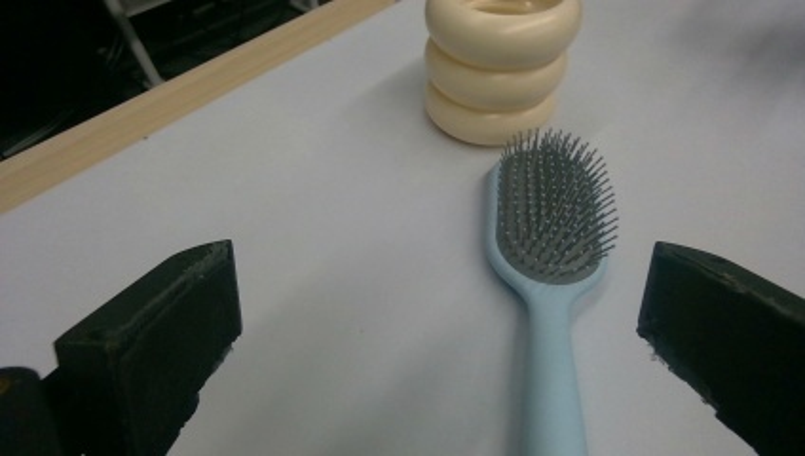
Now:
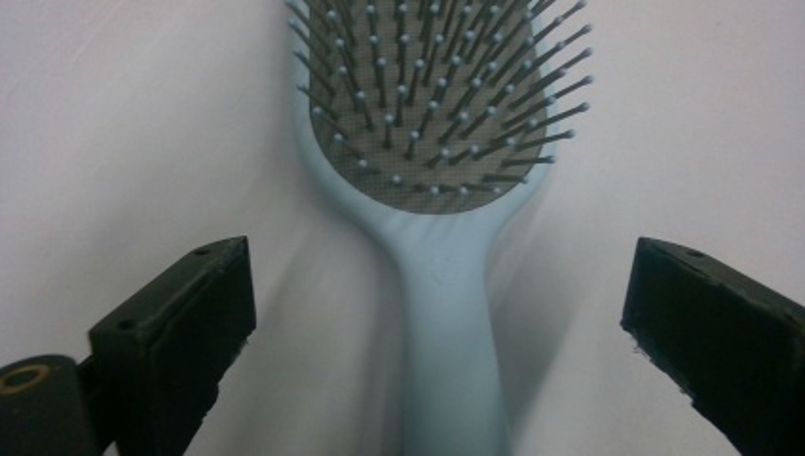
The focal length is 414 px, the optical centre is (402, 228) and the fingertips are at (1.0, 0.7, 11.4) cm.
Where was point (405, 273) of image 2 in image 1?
[531, 308]
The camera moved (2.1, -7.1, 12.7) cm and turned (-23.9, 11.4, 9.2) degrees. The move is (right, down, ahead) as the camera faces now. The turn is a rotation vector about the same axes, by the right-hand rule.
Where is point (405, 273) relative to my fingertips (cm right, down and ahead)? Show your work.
Same point in image 1: (531, 308)
Lens distortion: small
Corrected for the turn = (531, 308) rotated by (23.9, -11.4, -9.2) degrees = (442, 118)
Shift in y = 118 − 273 = -155 px
Pixels from centre = 118 − 228 = -110 px
Depth = (focal length × move down − pixels from centre × move ahead) ÷ shift = (414 × (-7.1) − (-110) × 12.7) ÷ (-155) = (-2939.4 − (-1397)) ÷ (-155) = -1542.4 ÷ (-155) = 10.0 cm
Right of the camera = (x − centre x) × depth ÷ focal length = (405 − 402) × 10.0 ÷ 414 = 0.1 cm
Down from the camera = (y − centre y) × depth ÷ focal length = (273 − 228) × 10.0 ÷ 414 = 1.1 cm
Offset = (right, down, depth) − fingertips = (0.1, 1.1, 10.0) − (1.0, 0.7, 11.4) = (-0.9, 0.4, -1.4) cm
Would the fingertips close on that exact spot? yes
